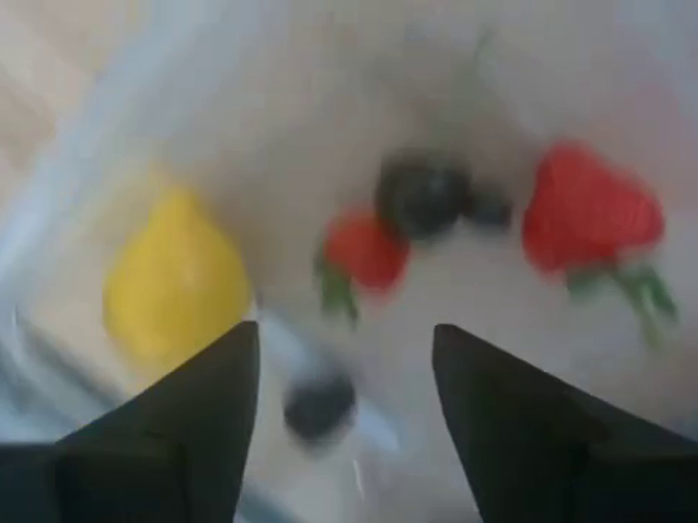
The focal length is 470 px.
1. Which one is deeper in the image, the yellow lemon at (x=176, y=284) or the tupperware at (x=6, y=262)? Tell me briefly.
The tupperware, it's more distant.
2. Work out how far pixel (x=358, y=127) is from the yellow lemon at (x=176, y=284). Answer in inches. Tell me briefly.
I'd say 2.7 inches.
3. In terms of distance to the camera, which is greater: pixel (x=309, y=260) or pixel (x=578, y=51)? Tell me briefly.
I think pixel (x=309, y=260).
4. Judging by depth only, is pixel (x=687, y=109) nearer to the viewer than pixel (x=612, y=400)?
yes
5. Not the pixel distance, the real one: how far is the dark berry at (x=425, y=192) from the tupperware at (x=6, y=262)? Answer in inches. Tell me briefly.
6.3 inches
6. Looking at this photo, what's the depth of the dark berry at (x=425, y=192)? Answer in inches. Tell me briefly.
That's 5.4 inches.
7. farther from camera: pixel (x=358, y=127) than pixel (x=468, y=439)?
yes
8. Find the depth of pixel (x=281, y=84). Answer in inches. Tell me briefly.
5.3 inches, roughly.
